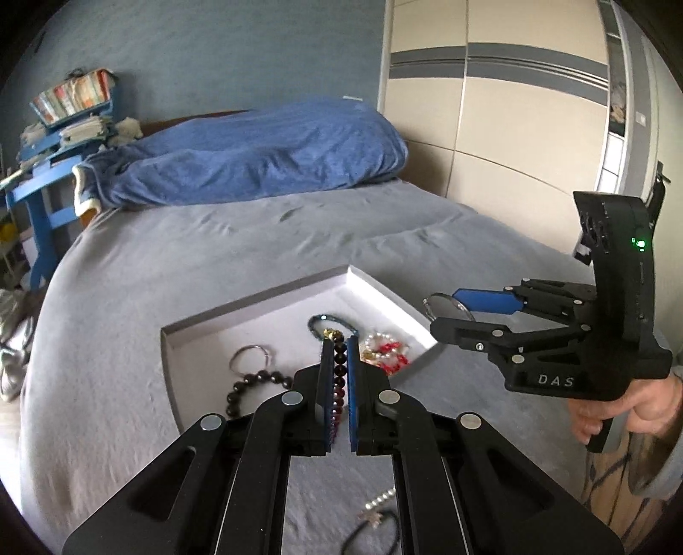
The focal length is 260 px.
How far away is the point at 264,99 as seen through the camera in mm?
1339

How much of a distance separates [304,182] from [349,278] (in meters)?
0.661

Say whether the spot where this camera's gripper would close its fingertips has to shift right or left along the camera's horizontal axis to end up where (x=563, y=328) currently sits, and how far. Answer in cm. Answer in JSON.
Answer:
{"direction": "right", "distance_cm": 13.0}

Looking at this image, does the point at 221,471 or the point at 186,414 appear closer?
the point at 221,471

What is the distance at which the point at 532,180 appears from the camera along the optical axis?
983 millimetres

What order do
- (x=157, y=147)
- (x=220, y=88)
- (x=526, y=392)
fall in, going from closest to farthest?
(x=526, y=392) < (x=157, y=147) < (x=220, y=88)

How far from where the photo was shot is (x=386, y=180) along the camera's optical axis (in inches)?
43.19

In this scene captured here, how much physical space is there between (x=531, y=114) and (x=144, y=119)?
83.68 inches

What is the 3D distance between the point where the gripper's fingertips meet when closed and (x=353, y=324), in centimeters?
21.5

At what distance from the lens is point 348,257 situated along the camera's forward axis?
507 mm

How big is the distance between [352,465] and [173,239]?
59.9 cm

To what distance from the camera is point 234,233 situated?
1.857 ft

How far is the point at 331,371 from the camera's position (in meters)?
0.092

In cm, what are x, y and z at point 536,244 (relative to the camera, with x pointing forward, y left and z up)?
(61.9, -57.9, 11.2)

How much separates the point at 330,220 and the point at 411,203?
1.143 ft

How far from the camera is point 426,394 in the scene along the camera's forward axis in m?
0.257

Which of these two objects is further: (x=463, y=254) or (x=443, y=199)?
(x=443, y=199)

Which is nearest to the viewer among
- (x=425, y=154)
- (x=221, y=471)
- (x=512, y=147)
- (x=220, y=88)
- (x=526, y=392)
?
(x=221, y=471)

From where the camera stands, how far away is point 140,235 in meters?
0.540

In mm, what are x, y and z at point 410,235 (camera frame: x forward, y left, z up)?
(617, -165, 115)

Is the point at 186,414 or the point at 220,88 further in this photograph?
the point at 220,88

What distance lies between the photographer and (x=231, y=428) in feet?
0.205

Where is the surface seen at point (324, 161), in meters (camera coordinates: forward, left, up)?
(0.954, 0.069, 0.475)

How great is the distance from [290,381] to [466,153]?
155.9 centimetres

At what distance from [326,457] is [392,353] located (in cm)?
14.4

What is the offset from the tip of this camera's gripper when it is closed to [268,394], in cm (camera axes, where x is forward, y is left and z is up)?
(11.4, 7.5, -8.0)

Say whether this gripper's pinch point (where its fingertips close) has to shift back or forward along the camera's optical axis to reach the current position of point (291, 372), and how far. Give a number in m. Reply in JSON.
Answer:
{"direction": "forward", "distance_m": 0.142}
